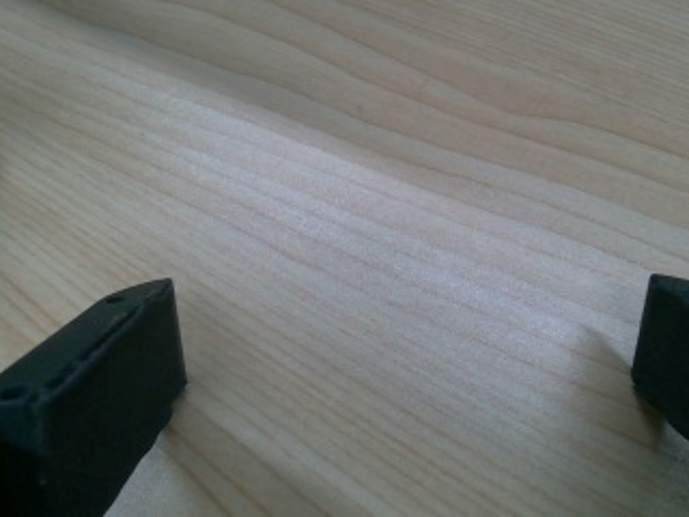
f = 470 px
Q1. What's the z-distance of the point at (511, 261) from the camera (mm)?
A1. 107

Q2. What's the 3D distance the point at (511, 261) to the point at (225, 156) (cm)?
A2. 7.7

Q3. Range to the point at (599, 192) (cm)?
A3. 11.4

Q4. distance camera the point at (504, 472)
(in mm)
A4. 87

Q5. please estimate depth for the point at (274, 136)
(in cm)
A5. 12.6

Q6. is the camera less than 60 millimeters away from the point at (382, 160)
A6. No

